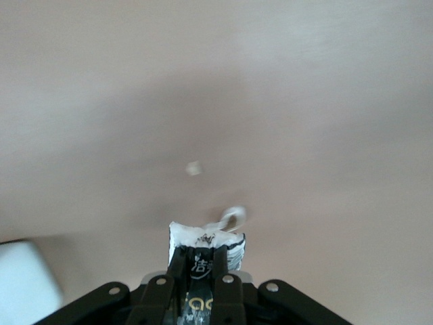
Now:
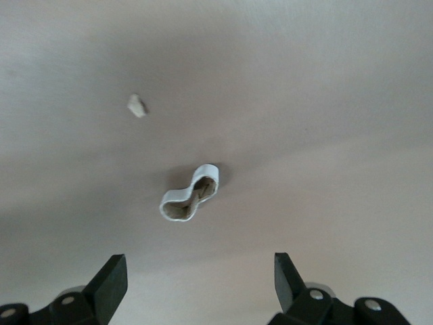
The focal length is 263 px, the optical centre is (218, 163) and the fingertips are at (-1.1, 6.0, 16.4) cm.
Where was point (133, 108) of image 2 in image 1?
[189, 170]
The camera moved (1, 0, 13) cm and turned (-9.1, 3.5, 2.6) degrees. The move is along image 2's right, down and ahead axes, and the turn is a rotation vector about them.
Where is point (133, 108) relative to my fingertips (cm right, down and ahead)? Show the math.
Match in image 1: (189, 170)
Lens distortion: small
Without the rotation = (189, 170) rotated by (9.1, -3.5, -2.6) degrees = (172, 130)
Parallax in x = 172 − 133 = 39 px
Pixels from centre = 172 − 218 = -46 px
Depth = (focal length × move right − pixels from centre × move ahead) / parallax = (263 × 1 − (-46) × 13) / 39 = (263 − (-598)) / 39 = 861 / 39 = 22.1 cm
Right of the camera = (x − centre x) × depth / focal length = (133 − 218) × 22.1 / 263 = -7.1 cm
Down from the camera = (y − centre y) × depth / focal length = (108 − 163) × 22.1 / 263 = -4.6 cm
Offset = (right, down, depth) − fingertips = (-7.1, -4.6, 22.1) − (-1.1, 6.0, 16.4) = (-6.0, -10.6, 5.7) cm
Is that point where the fingertips would close? no
